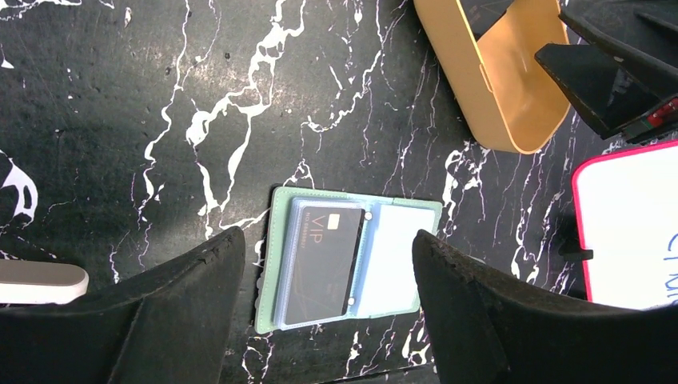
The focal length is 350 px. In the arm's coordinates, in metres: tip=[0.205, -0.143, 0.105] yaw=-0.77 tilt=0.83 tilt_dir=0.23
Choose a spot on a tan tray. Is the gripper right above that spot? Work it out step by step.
Tan tray: pixel (514, 104)
Spot straight below the gripper: (257, 197)
Offset right in the image ~ 0.253 m
Offset up in the image ~ 0.065 m
Image right, in the arm's axes = (cos(yaw), sin(yaw)) = (cos(-0.77), sin(-0.77)) = (0.718, -0.696)
Image up, in the arm's axes = (-sin(yaw), cos(yaw)) = (0.696, 0.718)
Move = offset right * image right + offset up * image up = 0.253 * (0.718, -0.696) + 0.065 * (0.696, 0.718) = (0.227, -0.129) m
Target = tip + move = (0.205, -0.143) + (0.227, -0.129) = (0.432, -0.272) m
Distance to move = sqrt(0.227**2 + (-0.129)**2) = 0.261 m
Lined up (within 0.02 m)? 0.261 >= 0.02, so no
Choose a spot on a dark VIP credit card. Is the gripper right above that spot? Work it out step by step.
Dark VIP credit card: pixel (328, 236)
Spot straight below the gripper: (257, 197)
Offset right in the image ~ 0.045 m
Offset up in the image ~ -0.030 m
Image right, in the arm's axes = (cos(yaw), sin(yaw)) = (cos(-0.77), sin(-0.77)) = (0.718, -0.696)
Image up, in the arm's axes = (-sin(yaw), cos(yaw)) = (0.696, 0.718)
Move = offset right * image right + offset up * image up = 0.045 * (0.718, -0.696) + (-0.030) * (0.696, 0.718) = (0.011, -0.053) m
Target = tip + move = (0.205, -0.143) + (0.011, -0.053) = (0.216, -0.196) m
Distance to move = sqrt(0.011**2 + (-0.053)**2) = 0.054 m
Lined up (within 0.02 m)? 0.054 >= 0.02, so no
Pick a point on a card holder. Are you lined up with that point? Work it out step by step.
Card holder: pixel (337, 279)
Spot straight below the gripper: (257, 197)
Offset right in the image ~ 0.054 m
Offset up in the image ~ -0.066 m
Image right, in the arm's axes = (cos(yaw), sin(yaw)) = (cos(-0.77), sin(-0.77)) = (0.718, -0.696)
Image up, in the arm's axes = (-sin(yaw), cos(yaw)) = (0.696, 0.718)
Move = offset right * image right + offset up * image up = 0.054 * (0.718, -0.696) + (-0.066) * (0.696, 0.718) = (-0.007, -0.085) m
Target = tip + move = (0.205, -0.143) + (-0.007, -0.085) = (0.198, -0.228) m
Distance to move = sqrt((-0.007)**2 + (-0.085)**2) = 0.085 m
Lined up (within 0.02 m)? 0.085 >= 0.02, so no
